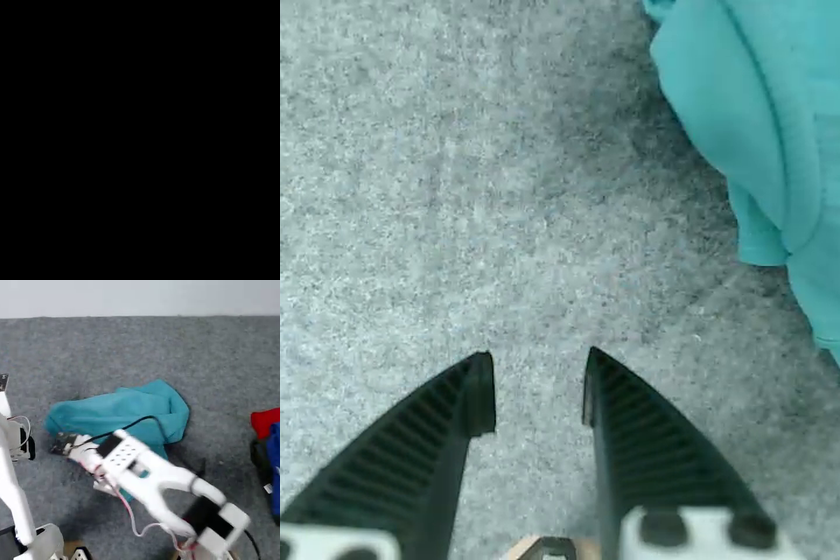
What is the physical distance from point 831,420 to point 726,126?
0.144 m

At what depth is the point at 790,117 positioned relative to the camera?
0.468ft

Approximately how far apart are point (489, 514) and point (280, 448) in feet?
0.303

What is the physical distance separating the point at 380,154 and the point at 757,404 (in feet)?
0.577

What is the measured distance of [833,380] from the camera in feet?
0.723

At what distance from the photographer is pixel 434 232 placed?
0.189m

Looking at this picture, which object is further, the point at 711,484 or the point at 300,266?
the point at 300,266

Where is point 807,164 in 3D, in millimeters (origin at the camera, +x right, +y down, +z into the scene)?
(67, -31, 148)

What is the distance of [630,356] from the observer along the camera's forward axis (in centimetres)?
21.0

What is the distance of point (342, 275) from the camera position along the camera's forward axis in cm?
19.2

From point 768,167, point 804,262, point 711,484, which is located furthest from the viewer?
point 804,262

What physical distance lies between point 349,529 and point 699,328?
158 millimetres

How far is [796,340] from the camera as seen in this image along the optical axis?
0.213 meters

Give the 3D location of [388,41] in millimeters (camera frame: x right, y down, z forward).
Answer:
(-55, -77, 168)

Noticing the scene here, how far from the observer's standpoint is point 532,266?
0.642ft

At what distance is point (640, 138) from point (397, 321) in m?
0.112

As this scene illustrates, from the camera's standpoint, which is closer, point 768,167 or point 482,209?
point 768,167

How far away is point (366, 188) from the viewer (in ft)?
0.598

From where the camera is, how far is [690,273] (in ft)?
0.660

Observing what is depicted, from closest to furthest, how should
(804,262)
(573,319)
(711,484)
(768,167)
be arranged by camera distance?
(711,484)
(768,167)
(804,262)
(573,319)

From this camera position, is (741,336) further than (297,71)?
Yes

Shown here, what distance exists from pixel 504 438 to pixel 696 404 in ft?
0.264

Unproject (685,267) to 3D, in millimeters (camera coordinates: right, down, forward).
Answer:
(47, -5, 200)
